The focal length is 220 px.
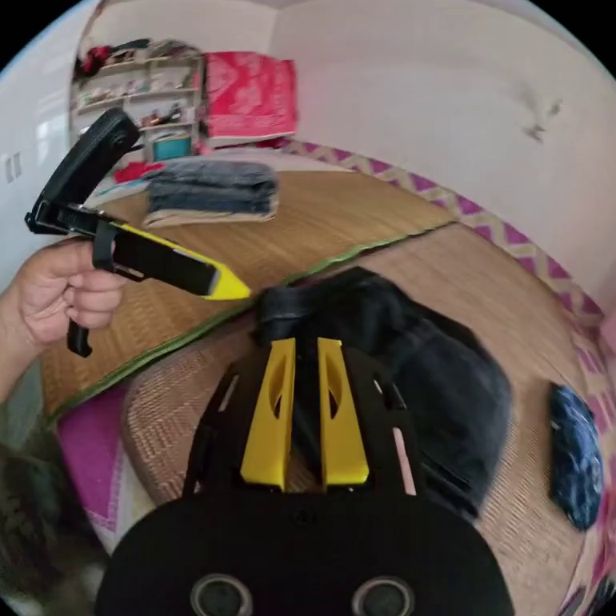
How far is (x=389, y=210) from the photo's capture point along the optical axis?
1184 mm

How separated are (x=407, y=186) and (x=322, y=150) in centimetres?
110.0

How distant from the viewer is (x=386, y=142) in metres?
1.84

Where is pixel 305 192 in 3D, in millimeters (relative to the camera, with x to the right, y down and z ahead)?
(-15, -606, 1116)

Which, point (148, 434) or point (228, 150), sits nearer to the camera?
point (148, 434)

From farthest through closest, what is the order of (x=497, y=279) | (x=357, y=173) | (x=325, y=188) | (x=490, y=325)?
(x=357, y=173), (x=325, y=188), (x=497, y=279), (x=490, y=325)

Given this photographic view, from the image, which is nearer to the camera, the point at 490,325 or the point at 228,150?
the point at 490,325

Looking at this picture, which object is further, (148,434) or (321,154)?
(321,154)

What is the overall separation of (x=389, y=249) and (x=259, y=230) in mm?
454

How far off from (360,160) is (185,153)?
1.98m

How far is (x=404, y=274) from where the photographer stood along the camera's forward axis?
26.48 inches

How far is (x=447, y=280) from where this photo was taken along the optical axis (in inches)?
28.56

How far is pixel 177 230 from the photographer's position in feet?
2.10

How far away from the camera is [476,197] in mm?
1506

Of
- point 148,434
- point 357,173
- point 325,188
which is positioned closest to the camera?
point 148,434

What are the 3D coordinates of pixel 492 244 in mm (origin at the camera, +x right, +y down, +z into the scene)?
(1496, -575, 1467)

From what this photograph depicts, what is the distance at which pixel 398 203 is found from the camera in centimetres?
137.0

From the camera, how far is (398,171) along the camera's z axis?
6.224 feet

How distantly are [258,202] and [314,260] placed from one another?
30.2 cm

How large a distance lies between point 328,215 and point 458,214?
1.54 m

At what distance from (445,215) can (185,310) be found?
6.228ft

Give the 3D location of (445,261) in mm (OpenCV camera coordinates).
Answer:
(576, -213, 854)

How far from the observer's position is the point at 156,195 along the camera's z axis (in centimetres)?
63.1
